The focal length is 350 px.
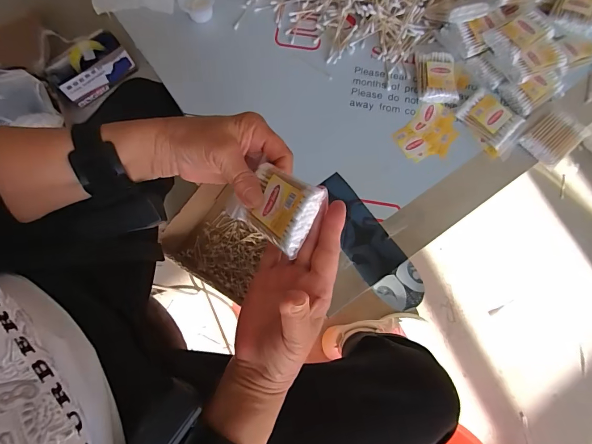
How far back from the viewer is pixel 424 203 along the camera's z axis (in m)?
0.452

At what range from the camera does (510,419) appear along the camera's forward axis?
2.555 ft

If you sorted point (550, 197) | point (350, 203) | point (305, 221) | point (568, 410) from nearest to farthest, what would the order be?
point (305, 221), point (350, 203), point (568, 410), point (550, 197)

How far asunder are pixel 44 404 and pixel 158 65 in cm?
50.5

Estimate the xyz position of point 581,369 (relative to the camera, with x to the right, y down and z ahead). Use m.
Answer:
(0.676, 0.349, 0.815)

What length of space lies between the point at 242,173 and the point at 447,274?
751 mm

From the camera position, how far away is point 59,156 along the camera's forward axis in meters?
0.276

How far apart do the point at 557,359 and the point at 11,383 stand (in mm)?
1021

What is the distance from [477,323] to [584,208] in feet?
1.441

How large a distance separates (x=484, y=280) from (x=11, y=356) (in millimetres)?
946

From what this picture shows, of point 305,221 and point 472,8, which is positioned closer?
point 305,221

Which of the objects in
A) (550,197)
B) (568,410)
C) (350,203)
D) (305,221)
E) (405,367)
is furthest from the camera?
(550,197)

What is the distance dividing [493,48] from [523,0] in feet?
0.292

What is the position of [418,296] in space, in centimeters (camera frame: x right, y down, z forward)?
(15.1, 9.2, 42.5)

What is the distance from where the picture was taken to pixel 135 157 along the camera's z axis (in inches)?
11.72

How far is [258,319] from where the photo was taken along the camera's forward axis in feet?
0.977

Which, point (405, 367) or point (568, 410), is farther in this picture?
point (568, 410)

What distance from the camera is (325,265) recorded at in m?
0.287

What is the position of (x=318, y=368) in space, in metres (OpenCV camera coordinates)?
(0.026, 0.171, 0.405)

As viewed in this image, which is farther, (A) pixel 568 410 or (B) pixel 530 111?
(A) pixel 568 410

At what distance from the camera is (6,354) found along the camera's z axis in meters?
0.177

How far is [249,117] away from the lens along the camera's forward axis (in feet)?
1.012

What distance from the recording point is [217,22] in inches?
20.90
